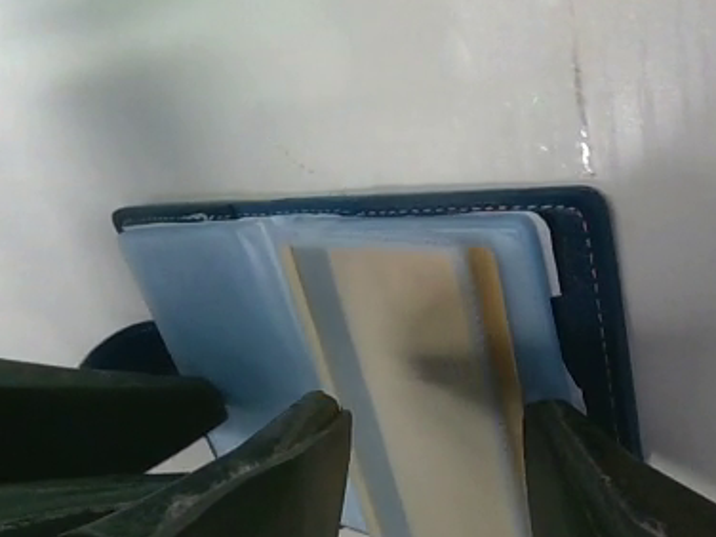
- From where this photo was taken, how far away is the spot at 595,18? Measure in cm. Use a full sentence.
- From the lens, the spot at 595,18 is about 12 cm away.
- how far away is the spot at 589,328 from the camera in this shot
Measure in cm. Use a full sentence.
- From where the picture was taken, the spot at 589,328 is about 13 cm away.
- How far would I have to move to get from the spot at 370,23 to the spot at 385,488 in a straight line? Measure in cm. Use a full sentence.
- The spot at 385,488 lies at a distance from the spot at 370,23 of about 11 cm.
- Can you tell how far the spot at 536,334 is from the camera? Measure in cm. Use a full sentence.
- The range from the camera to the spot at 536,334 is 14 cm.
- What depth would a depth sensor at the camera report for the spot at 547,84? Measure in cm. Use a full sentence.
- From the lens, the spot at 547,84 is about 13 cm away.
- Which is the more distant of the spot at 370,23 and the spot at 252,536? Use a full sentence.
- Out of the spot at 370,23 and the spot at 252,536, the one further from the camera is the spot at 370,23.
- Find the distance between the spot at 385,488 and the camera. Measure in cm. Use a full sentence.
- The spot at 385,488 sits 19 cm from the camera.
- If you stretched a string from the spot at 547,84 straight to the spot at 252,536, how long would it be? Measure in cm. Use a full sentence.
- Measured in 3D, the distance from the spot at 547,84 to the spot at 252,536 is 9 cm.
